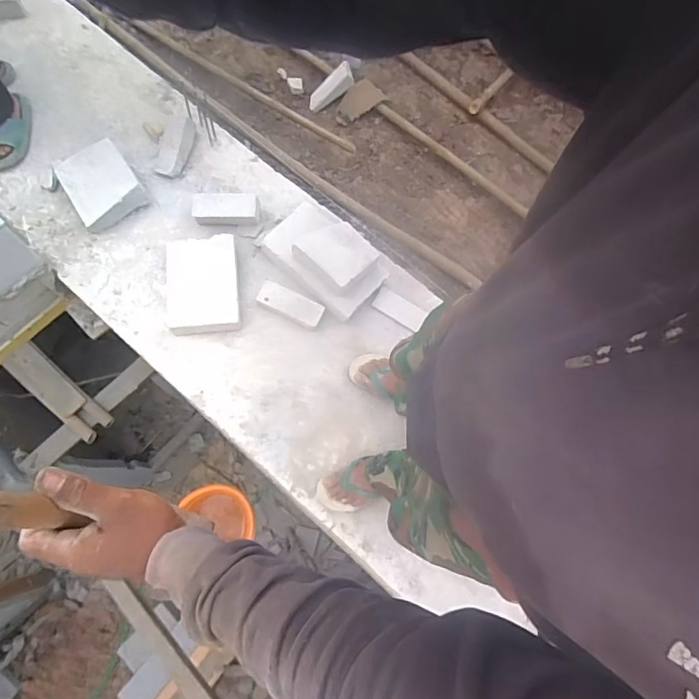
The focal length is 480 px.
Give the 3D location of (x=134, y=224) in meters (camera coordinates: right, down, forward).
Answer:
(-0.695, -0.407, 1.500)

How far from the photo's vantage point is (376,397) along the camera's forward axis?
1459 mm

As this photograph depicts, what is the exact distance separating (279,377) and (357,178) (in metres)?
1.253

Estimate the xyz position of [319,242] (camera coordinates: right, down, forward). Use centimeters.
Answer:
(-8.9, -32.2, 141.7)

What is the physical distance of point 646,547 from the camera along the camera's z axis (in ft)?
0.679

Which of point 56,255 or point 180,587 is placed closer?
point 180,587

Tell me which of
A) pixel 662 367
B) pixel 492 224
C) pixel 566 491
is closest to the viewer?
pixel 662 367

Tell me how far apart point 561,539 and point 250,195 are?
1.469m

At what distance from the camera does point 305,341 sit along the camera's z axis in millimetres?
1470

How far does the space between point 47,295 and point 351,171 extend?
4.658 ft

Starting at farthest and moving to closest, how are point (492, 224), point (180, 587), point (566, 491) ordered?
point (492, 224), point (180, 587), point (566, 491)

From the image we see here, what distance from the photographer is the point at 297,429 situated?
1.407m

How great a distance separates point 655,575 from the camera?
7.98 inches

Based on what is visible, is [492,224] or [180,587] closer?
[180,587]

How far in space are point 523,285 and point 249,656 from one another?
1.037 feet

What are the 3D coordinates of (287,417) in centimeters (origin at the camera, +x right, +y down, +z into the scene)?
(-18.1, 19.7, 141.1)

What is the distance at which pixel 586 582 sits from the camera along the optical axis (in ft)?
0.825

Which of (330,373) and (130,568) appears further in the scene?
(330,373)

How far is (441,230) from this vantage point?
7.425 ft

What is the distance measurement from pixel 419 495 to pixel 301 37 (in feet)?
2.370

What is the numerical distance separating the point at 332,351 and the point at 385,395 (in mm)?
209

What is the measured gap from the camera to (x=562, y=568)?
272mm

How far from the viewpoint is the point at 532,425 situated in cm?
28.3
